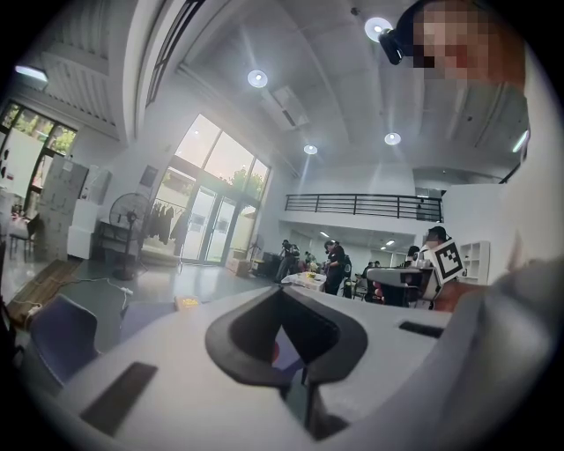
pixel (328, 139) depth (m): 4.43
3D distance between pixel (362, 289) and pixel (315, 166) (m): 5.44
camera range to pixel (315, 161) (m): 5.67
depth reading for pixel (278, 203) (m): 6.01
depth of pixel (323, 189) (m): 5.45
